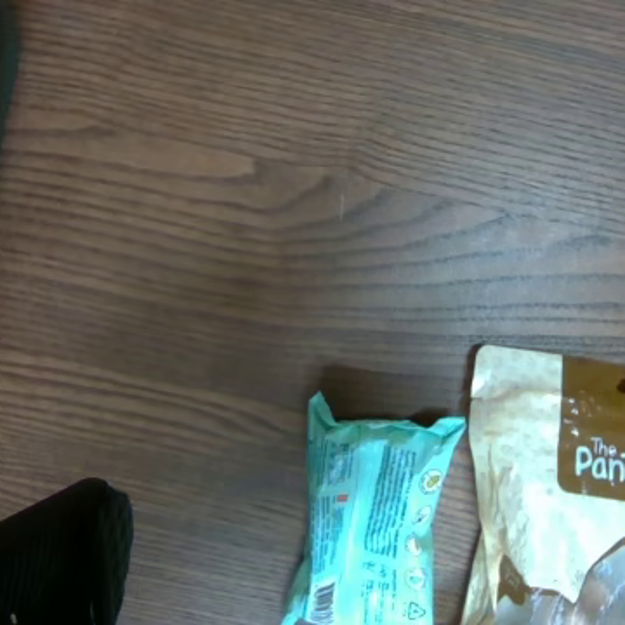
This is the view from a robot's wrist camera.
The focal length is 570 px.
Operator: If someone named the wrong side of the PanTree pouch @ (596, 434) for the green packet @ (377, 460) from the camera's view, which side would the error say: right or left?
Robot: Right
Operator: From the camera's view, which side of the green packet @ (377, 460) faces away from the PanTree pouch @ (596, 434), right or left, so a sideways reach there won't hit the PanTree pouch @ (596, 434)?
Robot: Left
